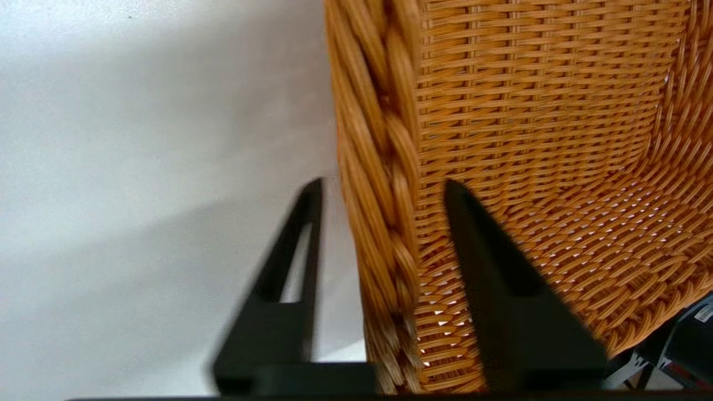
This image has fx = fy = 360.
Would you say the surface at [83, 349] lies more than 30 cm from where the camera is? no
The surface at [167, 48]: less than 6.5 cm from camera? no
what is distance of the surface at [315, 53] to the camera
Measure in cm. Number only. 13.4
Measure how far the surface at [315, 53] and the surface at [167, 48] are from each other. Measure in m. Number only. 0.050
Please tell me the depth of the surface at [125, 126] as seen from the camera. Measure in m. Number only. 0.115
